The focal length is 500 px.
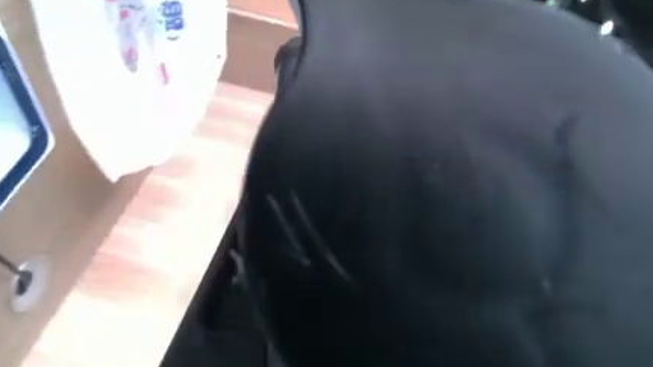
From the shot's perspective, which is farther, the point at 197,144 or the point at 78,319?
the point at 197,144

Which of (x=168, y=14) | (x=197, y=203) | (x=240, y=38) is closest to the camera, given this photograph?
(x=168, y=14)

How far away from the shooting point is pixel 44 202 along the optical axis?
19.07 inches

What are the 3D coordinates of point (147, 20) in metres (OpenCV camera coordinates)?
(-0.196, -0.179, 0.546)

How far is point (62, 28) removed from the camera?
38.9cm

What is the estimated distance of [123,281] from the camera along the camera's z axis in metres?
0.592

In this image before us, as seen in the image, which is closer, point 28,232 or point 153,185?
point 28,232

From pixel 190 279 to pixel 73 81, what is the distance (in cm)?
29.0

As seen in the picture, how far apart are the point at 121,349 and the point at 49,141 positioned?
0.932ft

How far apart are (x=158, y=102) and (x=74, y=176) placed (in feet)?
0.401

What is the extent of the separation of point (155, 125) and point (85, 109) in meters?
0.108

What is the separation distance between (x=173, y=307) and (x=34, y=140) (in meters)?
0.311

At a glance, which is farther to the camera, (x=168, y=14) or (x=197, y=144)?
(x=197, y=144)

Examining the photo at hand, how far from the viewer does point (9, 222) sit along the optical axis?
1.415 feet

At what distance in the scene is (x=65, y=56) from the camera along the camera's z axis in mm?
405

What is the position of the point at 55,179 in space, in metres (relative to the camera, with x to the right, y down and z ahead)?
(-0.273, -0.004, 0.493)

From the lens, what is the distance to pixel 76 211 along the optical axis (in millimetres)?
554

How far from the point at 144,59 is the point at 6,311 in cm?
30.2

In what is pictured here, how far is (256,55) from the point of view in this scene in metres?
0.910

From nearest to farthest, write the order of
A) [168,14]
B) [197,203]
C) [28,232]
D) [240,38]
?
[28,232]
[168,14]
[197,203]
[240,38]

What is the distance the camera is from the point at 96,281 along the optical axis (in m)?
0.581

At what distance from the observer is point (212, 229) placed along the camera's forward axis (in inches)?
26.79

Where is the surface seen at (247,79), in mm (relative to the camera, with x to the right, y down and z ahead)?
(-148, -196, 941)
